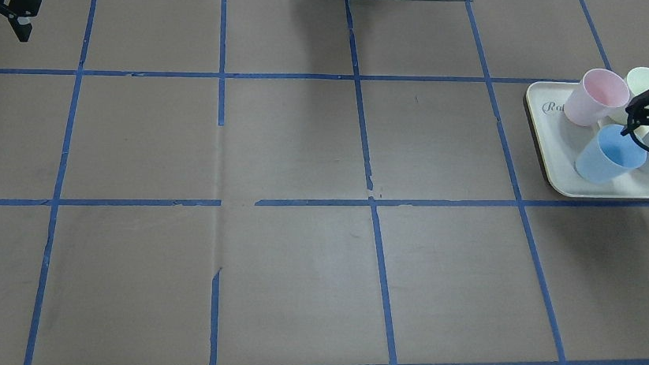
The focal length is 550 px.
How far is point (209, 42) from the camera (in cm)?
100.2
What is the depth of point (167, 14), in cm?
103.4
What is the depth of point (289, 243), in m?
0.826
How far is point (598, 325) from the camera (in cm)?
79.1
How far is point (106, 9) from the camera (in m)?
1.035
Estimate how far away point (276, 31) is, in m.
1.032
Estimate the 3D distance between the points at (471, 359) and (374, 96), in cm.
43.4
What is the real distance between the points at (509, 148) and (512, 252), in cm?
18.0
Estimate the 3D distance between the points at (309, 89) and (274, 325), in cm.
40.2
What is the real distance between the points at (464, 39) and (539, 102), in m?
0.176
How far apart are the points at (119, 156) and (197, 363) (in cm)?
33.9
